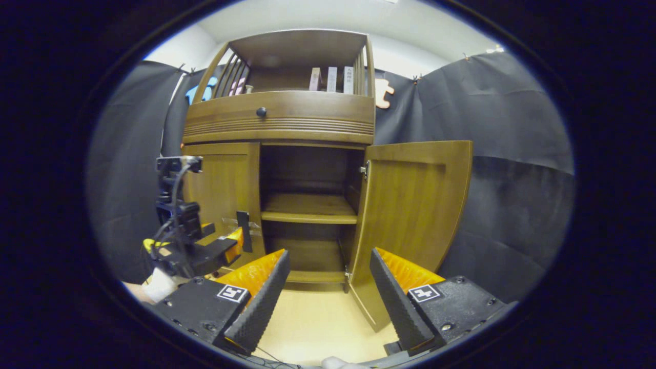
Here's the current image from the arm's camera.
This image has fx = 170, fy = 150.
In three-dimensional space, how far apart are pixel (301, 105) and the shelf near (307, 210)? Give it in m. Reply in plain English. It comes to 0.360 m.
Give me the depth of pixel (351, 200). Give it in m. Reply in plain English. Looks like 0.595 m.
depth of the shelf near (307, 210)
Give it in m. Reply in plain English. It's roughly 0.526 m from the lens.
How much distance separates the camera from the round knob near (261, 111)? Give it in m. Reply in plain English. The camera is 0.361 m from the round knob near (261, 111).
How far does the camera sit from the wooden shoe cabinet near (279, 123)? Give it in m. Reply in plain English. The depth is 0.385 m.
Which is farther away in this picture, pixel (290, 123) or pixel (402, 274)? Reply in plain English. I think pixel (290, 123).
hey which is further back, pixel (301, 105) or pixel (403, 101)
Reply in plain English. Farther: pixel (403, 101)
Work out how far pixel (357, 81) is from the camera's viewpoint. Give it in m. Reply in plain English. It's 0.577 m away.
